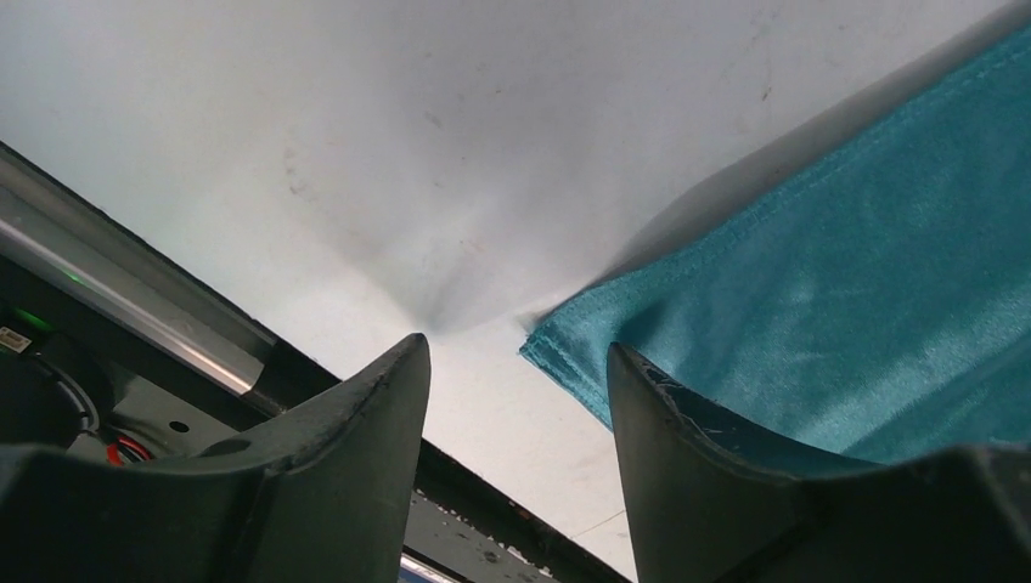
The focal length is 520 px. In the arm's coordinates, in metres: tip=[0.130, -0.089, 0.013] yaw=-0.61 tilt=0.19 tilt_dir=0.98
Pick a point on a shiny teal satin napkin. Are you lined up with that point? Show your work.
Shiny teal satin napkin: at (835, 316)
Where the gripper would land: (512, 335)
Offset right in the image ≈ 0.093 m
Offset up in the image ≈ 0.009 m
Image right, in the arm's axes = (cos(yaw), sin(yaw)) = (cos(-0.61), sin(-0.61)) = (0.820, -0.573)
Image up, in the arm's axes = (-sin(yaw), cos(yaw)) = (0.573, 0.820)
Move = offset right * image right + offset up * image up = 0.093 * (0.820, -0.573) + 0.009 * (0.573, 0.820) = (0.081, -0.046) m
New position = tip + move = (0.130, -0.089) + (0.081, -0.046) = (0.211, -0.135) m
Distance to move = sqrt(0.081^2 + (-0.046)^2) = 0.093 m
Lined up (within 0.02 m)? 0.093 >= 0.02, so no
